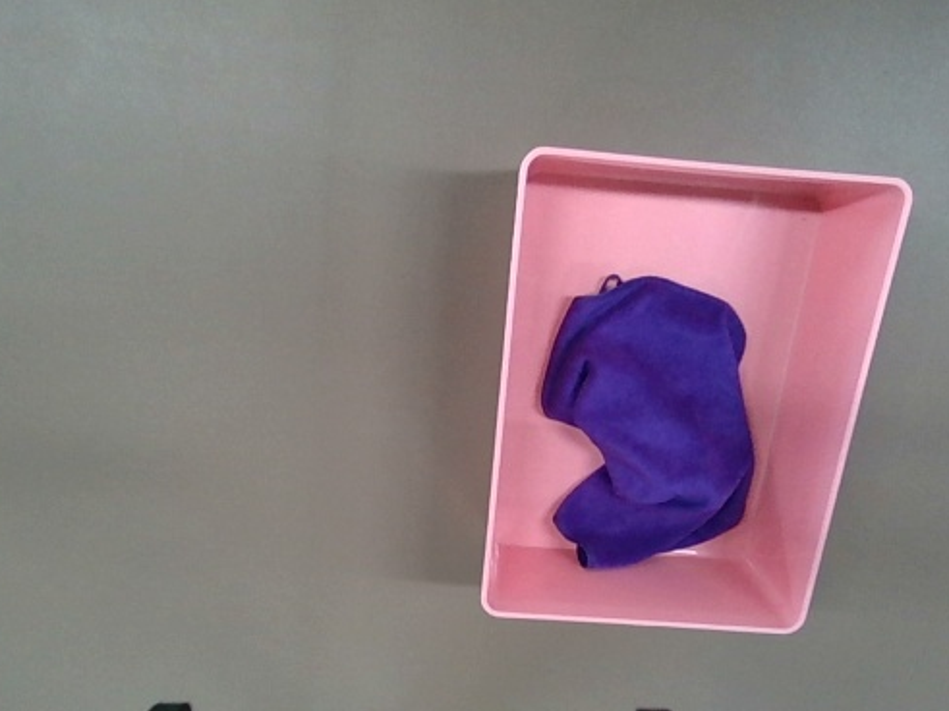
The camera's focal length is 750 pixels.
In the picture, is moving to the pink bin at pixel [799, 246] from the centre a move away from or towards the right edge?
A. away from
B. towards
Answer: B
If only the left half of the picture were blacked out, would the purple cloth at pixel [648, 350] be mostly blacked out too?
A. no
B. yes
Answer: A
